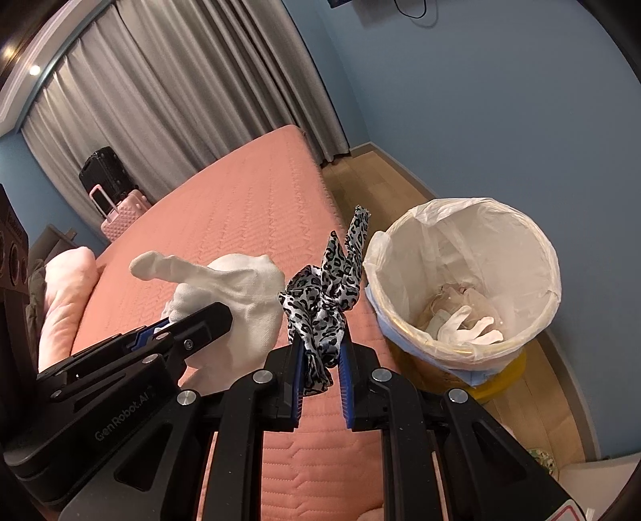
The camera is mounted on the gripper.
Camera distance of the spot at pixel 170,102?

44.6 inches.

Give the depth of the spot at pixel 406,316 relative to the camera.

15.7 inches.

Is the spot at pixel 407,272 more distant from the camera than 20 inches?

No.

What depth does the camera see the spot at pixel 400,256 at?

13.6 inches.

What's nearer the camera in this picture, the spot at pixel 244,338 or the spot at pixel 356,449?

The spot at pixel 244,338.

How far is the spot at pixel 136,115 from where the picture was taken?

43.6 inches.

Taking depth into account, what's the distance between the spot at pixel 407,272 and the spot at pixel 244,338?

11.8 inches.

